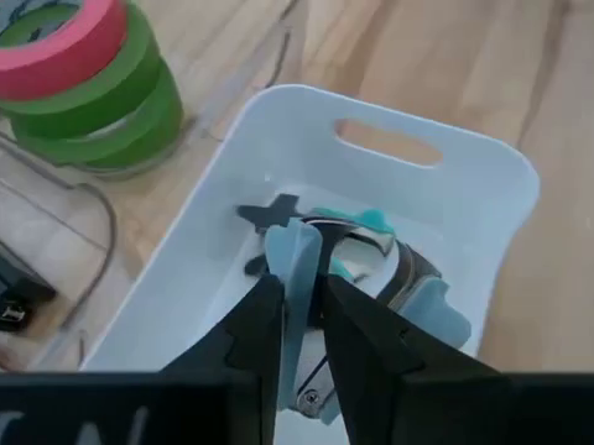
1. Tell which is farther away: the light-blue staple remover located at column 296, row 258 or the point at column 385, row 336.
the light-blue staple remover located at column 296, row 258
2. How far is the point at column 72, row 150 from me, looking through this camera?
roughly 10.0 inches
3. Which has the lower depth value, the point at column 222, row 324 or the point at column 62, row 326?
the point at column 222, row 324
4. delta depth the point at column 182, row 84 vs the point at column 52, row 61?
roughly 3.7 inches
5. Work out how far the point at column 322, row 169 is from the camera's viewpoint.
roughly 9.9 inches
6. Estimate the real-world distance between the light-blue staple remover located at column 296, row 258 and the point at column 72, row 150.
roughly 8.5 inches
